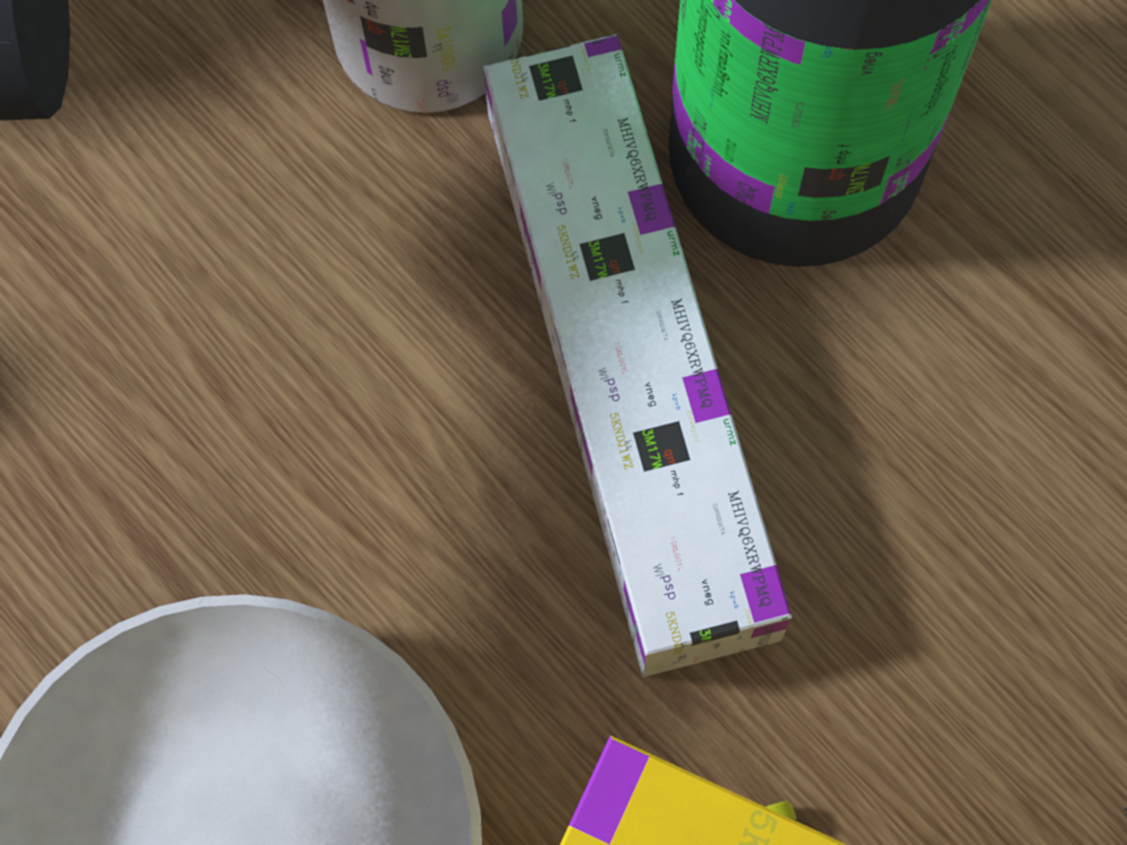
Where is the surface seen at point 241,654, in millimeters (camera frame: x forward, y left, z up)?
(635, 99, -72)

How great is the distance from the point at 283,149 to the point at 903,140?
0.219m

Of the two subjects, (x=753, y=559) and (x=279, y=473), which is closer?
(x=753, y=559)

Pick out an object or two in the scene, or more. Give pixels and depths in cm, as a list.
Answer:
- box [634, 359]: 64.1 cm

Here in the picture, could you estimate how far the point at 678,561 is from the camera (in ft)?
2.039

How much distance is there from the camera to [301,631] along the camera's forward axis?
627 mm

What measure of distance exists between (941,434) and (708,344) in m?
0.088

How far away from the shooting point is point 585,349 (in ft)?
2.106

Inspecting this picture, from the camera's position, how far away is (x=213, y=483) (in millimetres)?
670

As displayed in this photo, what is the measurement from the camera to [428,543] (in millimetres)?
663

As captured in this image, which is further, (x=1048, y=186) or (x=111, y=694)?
(x=1048, y=186)

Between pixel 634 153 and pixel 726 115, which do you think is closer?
pixel 726 115

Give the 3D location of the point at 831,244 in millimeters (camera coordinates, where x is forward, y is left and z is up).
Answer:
(674, -88, 58)

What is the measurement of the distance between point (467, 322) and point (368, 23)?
0.103 meters

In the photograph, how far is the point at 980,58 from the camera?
71.2 cm

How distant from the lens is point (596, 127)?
66.4 centimetres

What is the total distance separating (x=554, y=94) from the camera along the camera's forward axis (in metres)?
0.668

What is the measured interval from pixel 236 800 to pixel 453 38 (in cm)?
24.9
